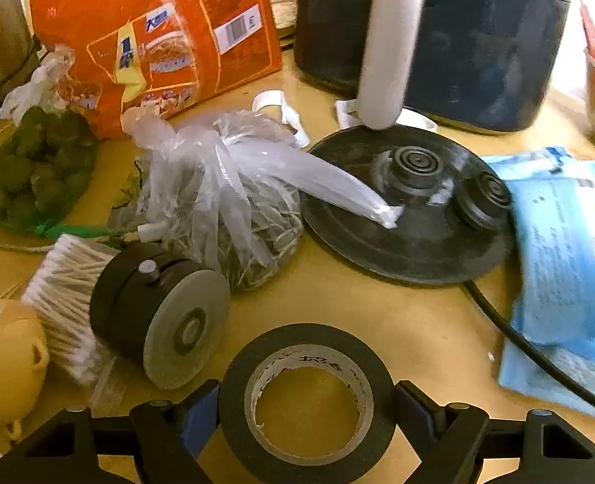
depth from camera for the surface at [78, 316]
[centimetres]
=> 17.5 centimetres.
Depth comparison between the surface at [316, 170] and the surface at [502, 439]: which is farther?
=> The surface at [316, 170].
Find the depth of the surface at [203, 376]. [centimetres]
=> 17.5 centimetres.
From this vantage point, how far off is the surface at [113, 280]? [centimetres]
=> 14.8 centimetres.
Depth ordering question: the surface at [87, 208] in front of the surface at [60, 285] relative to the camera? Reply YES or NO.
=> NO.
